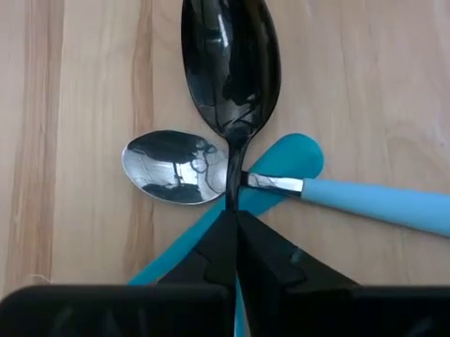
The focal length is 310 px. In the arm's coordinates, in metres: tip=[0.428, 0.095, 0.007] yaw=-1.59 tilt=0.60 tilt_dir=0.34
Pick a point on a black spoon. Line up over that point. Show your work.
Black spoon: at (229, 65)
Going straight down, the gripper lands at: (237, 222)
Error right in the image ≈ 0.000 m
Error up in the image ≈ 0.058 m
Image right, in the arm's axes = (cos(yaw), sin(yaw)) = (cos(-1.59), sin(-1.59)) = (-0.019, -1.000)
Image up, in the arm's axes = (-sin(yaw), cos(yaw)) = (1.000, -0.019)
Move = error right × image right + error up × image up = 0.000 × (-0.019, -1.000) + 0.058 × (1.000, -0.019) = (0.058, -0.001) m
Goal = tip + move = (0.428, 0.095) + (0.058, -0.001) = (0.486, 0.094) m
Length of the move = √(0.058² + (-0.001)²) = 0.058 m
Lined up before moving (within 0.02 m)? 0.058 ≥ 0.02, so no
